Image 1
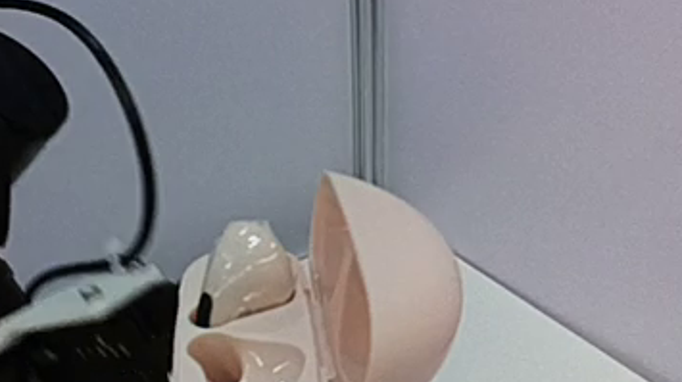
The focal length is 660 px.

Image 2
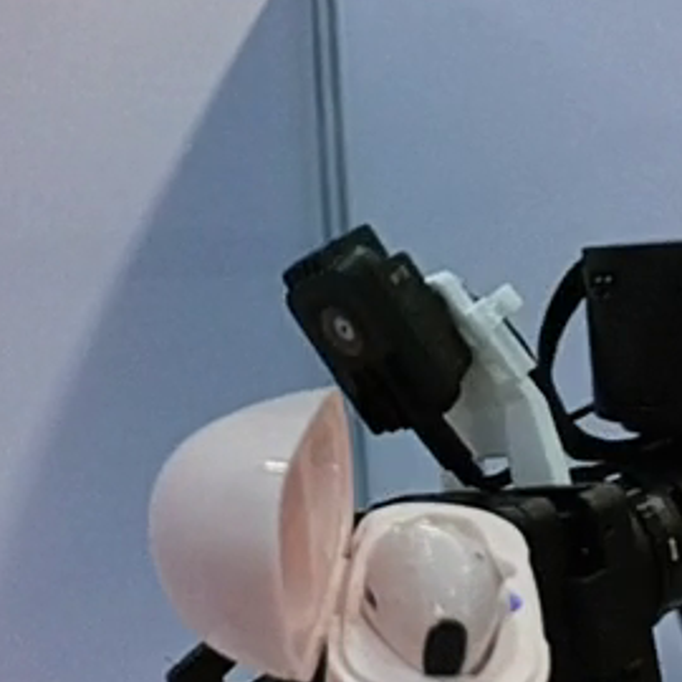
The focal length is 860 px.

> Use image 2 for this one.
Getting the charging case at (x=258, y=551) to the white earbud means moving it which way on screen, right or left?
right
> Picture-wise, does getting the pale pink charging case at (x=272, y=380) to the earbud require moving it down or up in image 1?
up
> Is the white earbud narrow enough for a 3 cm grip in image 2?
Yes
